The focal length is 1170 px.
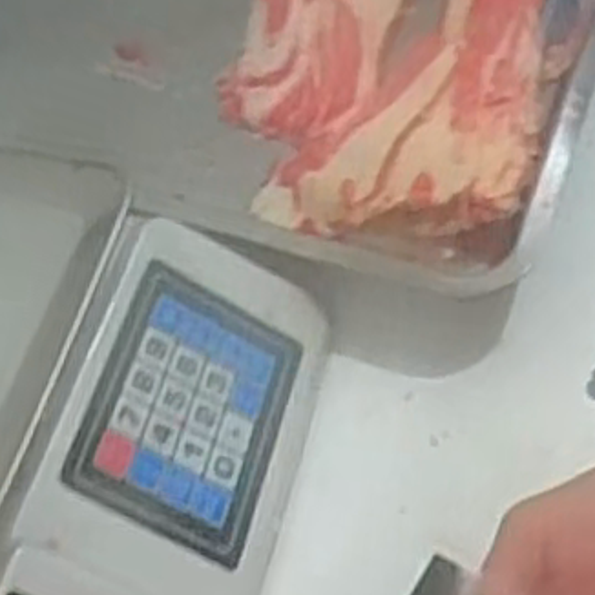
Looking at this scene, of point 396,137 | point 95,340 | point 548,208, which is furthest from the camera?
point 396,137

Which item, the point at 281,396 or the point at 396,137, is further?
the point at 396,137

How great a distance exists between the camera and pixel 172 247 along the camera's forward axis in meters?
0.568

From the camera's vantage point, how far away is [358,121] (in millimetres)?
675

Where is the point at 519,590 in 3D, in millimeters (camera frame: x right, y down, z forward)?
(80, 105, 436)

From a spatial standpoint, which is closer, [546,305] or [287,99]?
[546,305]

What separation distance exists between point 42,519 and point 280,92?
32.0cm

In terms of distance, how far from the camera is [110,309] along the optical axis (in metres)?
0.541

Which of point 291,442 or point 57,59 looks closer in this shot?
point 291,442

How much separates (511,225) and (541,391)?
0.299ft

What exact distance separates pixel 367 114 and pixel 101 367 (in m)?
0.254

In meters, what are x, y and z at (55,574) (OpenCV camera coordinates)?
(-0.097, 0.111, 0.483)

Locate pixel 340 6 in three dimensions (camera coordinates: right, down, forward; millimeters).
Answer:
(27, -185, 729)

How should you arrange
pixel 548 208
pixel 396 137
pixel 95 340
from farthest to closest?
pixel 396 137, pixel 548 208, pixel 95 340

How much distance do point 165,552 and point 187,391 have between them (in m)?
0.073

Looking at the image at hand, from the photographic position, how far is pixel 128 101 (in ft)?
2.348

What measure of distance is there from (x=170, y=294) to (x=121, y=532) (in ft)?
0.372

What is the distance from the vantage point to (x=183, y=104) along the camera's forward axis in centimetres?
70.3

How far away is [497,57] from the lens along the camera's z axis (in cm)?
68.4

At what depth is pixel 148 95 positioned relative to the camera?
0.717m

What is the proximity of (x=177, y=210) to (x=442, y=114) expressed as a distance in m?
0.170

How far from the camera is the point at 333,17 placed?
0.726 m

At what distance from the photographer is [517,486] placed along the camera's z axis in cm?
57.1
